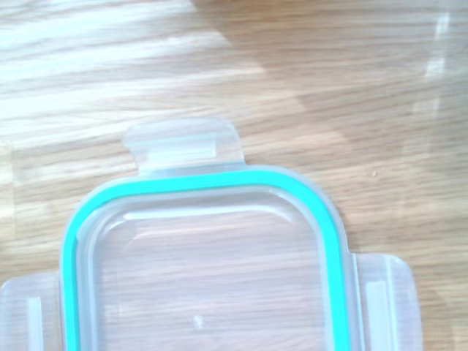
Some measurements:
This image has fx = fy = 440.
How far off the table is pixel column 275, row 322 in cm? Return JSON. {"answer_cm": 0.0}
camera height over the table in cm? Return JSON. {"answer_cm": 19.2}
